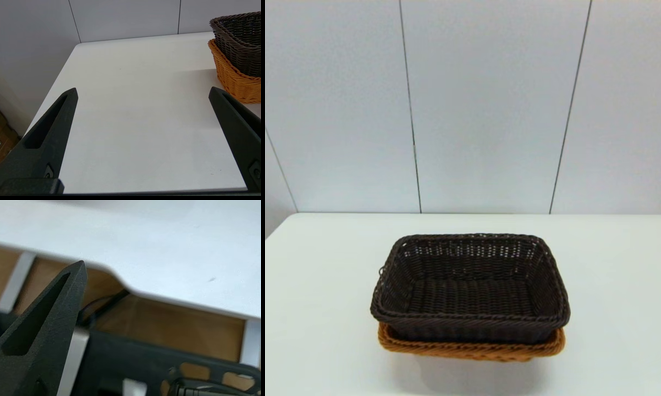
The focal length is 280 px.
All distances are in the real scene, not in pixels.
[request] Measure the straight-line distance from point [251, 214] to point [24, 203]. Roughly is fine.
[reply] approx. 352 mm
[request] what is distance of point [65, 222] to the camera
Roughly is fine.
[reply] approx. 409 mm
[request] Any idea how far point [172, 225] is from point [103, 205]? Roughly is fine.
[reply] approx. 108 mm
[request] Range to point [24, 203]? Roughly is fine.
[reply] approx. 420 mm
